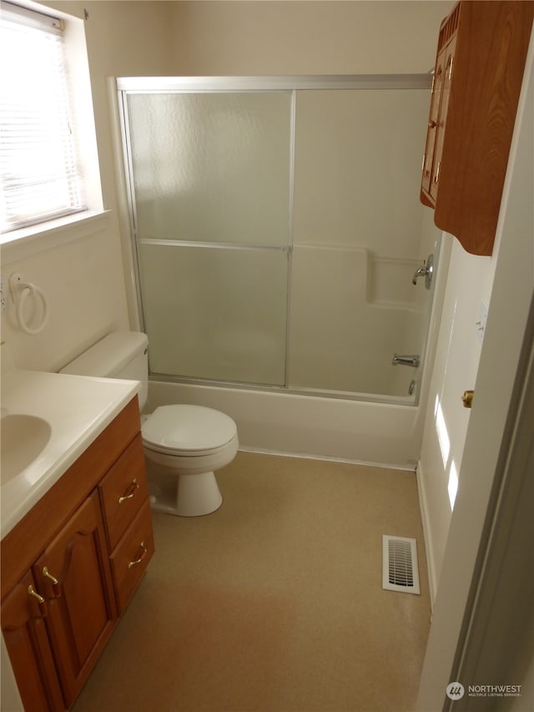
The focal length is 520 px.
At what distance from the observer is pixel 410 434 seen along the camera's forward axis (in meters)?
2.64

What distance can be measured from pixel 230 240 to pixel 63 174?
82 centimetres

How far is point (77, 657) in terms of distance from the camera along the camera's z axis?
1.50m

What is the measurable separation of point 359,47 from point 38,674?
302 cm

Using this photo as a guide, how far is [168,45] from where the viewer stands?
2973 mm

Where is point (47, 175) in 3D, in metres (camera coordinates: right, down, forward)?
(-0.88, -0.72, 2.09)

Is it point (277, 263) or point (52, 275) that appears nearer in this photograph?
point (52, 275)

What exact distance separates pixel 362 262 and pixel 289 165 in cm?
63

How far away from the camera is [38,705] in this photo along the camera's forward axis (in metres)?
1.33

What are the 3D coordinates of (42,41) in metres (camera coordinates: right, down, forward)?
(-0.85, -1.20, 1.99)

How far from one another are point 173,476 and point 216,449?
527mm

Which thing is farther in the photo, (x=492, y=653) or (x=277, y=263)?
(x=277, y=263)

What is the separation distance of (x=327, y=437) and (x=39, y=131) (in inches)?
75.2

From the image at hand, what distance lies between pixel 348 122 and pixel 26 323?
162cm

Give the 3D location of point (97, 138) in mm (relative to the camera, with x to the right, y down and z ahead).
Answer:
(-743, -953, 2295)

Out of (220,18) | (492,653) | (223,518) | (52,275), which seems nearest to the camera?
(492,653)

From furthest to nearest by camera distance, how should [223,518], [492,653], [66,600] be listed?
[223,518], [66,600], [492,653]

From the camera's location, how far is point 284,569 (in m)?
2.11

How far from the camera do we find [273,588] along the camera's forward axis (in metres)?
2.03

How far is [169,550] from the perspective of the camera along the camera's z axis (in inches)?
86.4

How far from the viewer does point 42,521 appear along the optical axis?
1.28m

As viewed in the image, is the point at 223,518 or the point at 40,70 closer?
the point at 40,70

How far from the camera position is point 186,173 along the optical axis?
8.41 ft
